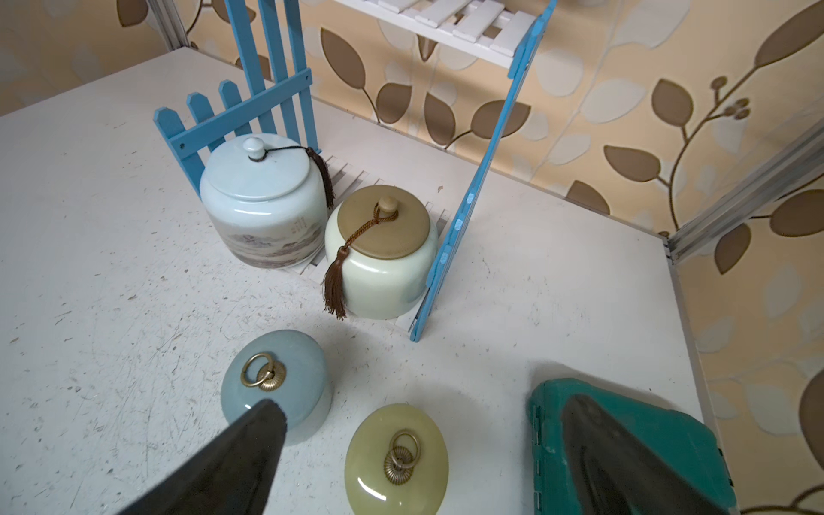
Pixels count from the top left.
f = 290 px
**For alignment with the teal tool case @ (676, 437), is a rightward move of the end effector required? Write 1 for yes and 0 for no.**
1

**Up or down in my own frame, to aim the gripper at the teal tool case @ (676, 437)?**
Down.

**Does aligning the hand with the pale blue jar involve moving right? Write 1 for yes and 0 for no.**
0

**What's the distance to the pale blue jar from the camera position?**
23.3 cm.

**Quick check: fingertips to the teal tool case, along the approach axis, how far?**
12.7 cm.

